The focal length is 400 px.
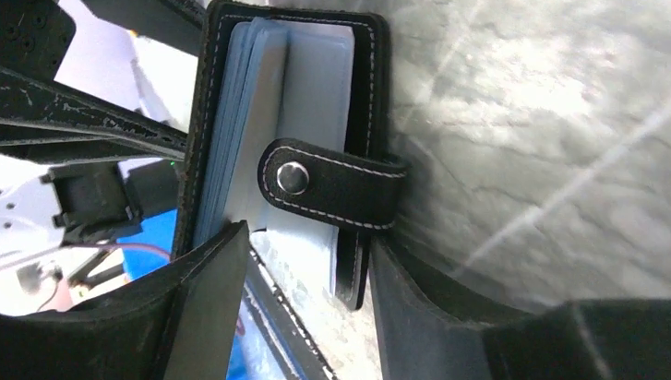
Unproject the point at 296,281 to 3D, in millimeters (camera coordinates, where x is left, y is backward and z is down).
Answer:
(26, -264, 60)

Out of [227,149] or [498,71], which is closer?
[498,71]

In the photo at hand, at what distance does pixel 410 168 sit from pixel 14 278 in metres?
1.075

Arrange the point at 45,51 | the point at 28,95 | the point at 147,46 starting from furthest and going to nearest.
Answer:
the point at 147,46, the point at 45,51, the point at 28,95

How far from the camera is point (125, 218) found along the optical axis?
16.91 inches

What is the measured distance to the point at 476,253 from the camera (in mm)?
111

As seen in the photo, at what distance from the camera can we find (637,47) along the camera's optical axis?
0.064m

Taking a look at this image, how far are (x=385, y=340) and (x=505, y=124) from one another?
6.3 cm

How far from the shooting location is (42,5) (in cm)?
14.1

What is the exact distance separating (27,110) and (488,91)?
119 millimetres

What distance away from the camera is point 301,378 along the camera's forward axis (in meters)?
0.325

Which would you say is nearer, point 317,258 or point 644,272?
point 644,272

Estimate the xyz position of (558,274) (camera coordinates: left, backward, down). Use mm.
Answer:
(-50, -91, 19)

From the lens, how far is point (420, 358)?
7.1cm

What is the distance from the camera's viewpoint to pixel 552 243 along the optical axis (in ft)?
0.294

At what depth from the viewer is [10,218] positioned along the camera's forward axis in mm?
355

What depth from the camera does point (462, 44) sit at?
0.092 meters

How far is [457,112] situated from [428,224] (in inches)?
1.52

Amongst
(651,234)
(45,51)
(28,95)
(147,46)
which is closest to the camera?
(651,234)

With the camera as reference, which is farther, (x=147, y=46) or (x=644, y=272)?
(x=147, y=46)

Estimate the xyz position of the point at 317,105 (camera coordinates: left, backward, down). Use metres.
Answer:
(0.006, -0.126, -0.027)

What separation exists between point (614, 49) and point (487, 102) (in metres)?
0.027

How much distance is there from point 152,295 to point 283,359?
0.310 meters
